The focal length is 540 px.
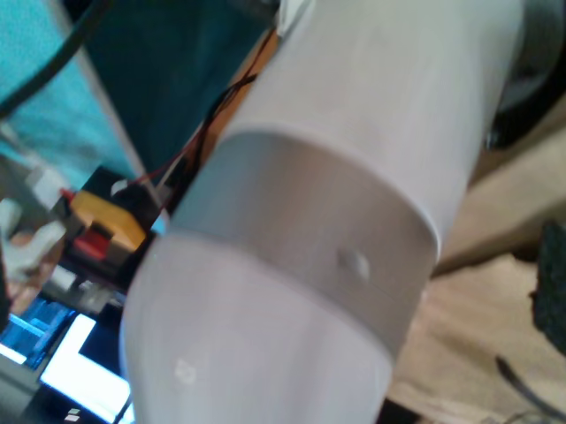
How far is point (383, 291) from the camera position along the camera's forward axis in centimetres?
15.5

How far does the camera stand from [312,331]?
5.63 inches

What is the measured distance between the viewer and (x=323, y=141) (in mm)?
162

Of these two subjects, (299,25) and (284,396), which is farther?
(299,25)

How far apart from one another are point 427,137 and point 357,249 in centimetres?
4.6

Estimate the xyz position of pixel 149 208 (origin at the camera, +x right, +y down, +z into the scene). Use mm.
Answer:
(-191, -11, 780)

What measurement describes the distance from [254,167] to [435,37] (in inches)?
3.02

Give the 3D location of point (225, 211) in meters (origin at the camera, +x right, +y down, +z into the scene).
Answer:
(-0.016, -0.001, 0.158)

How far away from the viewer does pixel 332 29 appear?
186 millimetres

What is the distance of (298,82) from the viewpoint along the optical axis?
0.178m

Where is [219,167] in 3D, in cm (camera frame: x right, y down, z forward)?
(-2.0, -1.6, 17.3)

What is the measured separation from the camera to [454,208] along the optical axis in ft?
0.600

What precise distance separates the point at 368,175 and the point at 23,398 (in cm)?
257.7

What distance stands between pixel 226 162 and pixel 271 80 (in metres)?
0.036

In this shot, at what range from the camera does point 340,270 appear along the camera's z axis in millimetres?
150

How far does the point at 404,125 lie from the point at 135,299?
0.320 feet

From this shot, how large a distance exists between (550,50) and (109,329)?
7.756 feet

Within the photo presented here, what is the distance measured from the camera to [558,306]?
0.122 m

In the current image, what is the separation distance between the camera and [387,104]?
0.555ft

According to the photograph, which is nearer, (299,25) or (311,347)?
(311,347)

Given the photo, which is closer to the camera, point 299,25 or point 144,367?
point 144,367
